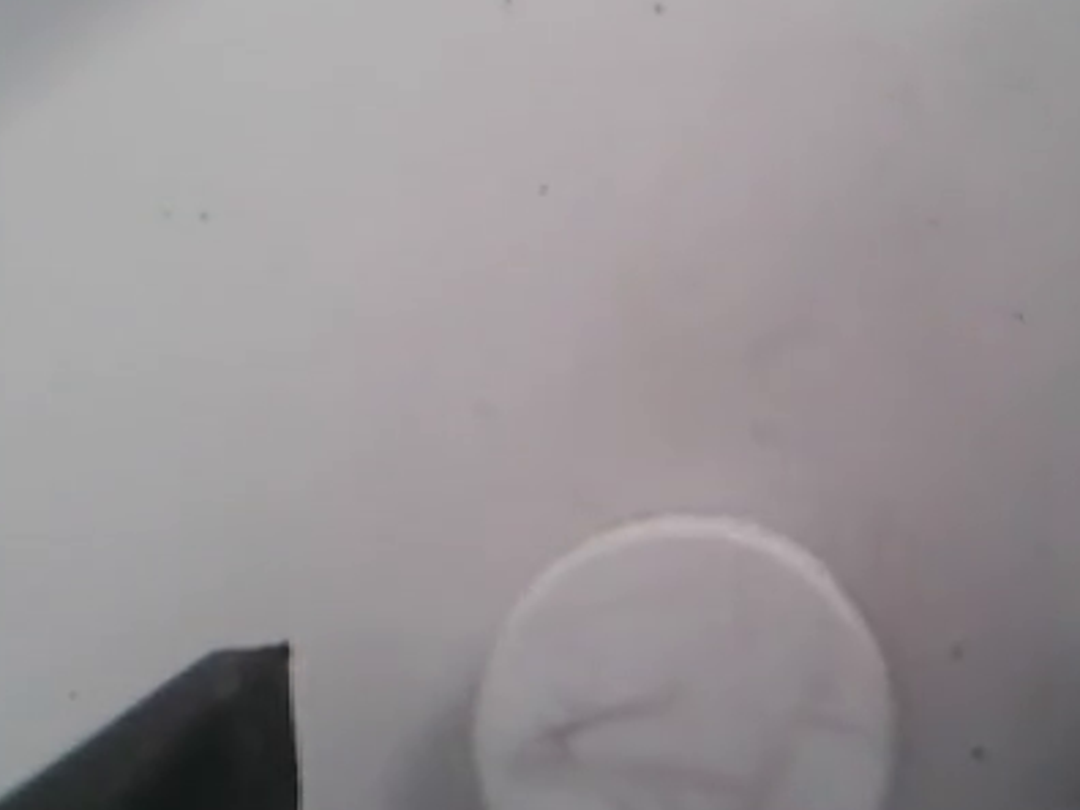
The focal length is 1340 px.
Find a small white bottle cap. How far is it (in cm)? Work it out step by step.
Position in the image: (683, 724)
Opposite edges: (475, 739), (890, 739)
Span in the image = 890 - 475 = 415 px
Actual span ≈ 4.0 cm
Depth = focal length × actual span / span in the image = 1340 × 4.0 / 415 = 12.9 cm
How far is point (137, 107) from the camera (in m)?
0.156
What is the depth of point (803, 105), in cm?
15.0
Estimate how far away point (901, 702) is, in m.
0.141
